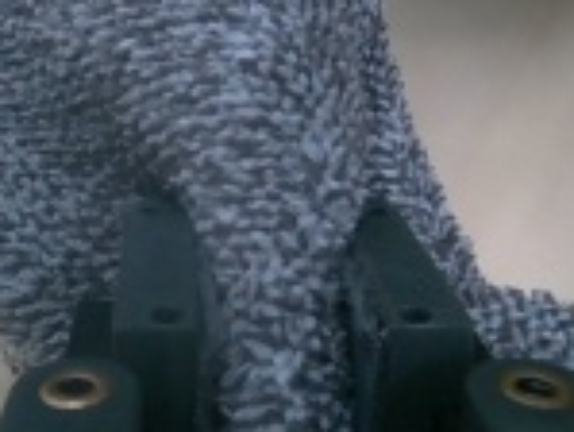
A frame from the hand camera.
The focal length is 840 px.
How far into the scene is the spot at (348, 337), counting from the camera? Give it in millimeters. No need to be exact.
84
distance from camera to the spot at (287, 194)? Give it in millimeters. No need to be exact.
85
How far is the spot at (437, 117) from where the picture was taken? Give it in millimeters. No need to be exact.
253
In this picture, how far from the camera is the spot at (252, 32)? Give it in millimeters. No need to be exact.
88
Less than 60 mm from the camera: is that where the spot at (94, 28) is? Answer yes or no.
No.
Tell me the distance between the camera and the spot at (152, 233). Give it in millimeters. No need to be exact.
85
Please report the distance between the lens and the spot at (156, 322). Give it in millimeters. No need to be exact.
73
